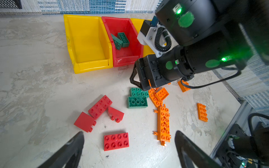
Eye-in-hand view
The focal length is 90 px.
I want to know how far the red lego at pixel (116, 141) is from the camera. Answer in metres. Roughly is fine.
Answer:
~0.24 m
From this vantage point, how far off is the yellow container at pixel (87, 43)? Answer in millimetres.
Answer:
~371 mm
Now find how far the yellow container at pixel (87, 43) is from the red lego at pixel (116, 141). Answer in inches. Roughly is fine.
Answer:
~13 in
